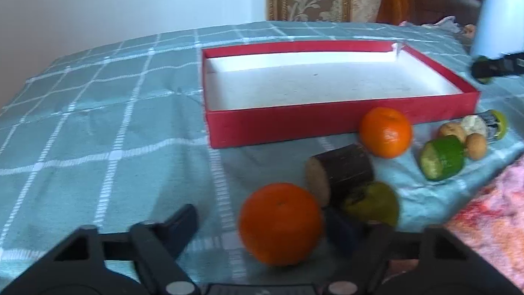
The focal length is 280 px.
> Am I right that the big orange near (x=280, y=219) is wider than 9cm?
No
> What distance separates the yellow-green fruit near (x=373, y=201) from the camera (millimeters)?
132mm
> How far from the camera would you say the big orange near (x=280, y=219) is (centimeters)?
12.3cm
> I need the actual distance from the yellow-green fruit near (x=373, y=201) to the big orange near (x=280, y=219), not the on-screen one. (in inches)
2.0in
